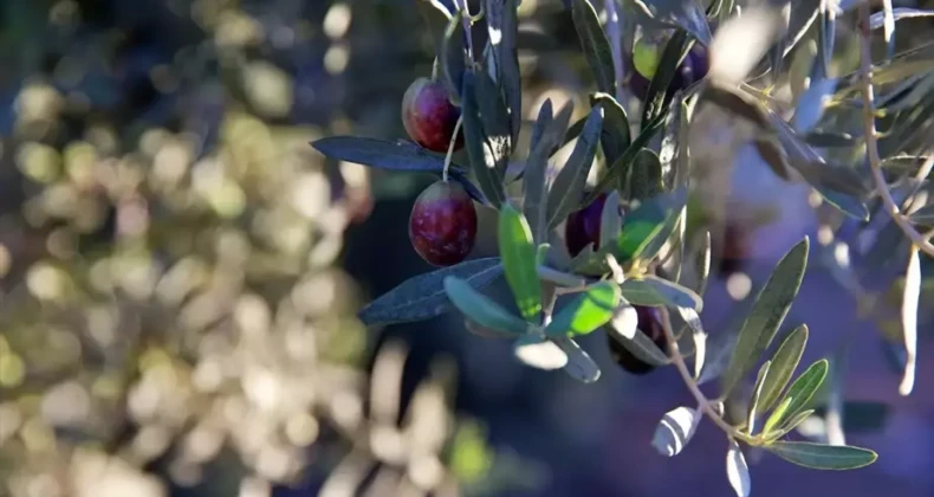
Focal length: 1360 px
What's the span of the olive leaf @ [766, 314] along its longest direction?
Answer: around 4.4 cm
Does the olive fruit @ [443, 224] fit in 4 cm of space side to side? Reply YES or NO.
Answer: YES
